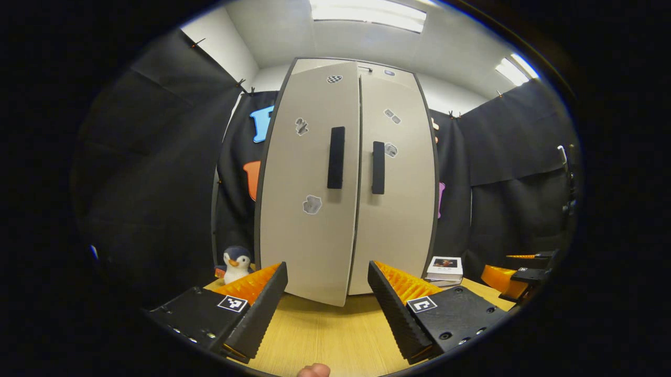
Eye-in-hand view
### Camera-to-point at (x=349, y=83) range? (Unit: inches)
14.0 inches.

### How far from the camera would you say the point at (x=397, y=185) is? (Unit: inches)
15.1 inches.

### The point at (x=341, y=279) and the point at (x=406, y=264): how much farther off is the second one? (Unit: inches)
2.2 inches.

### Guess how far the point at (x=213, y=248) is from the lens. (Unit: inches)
33.0 inches.

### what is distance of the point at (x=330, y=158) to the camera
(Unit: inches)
13.5 inches.

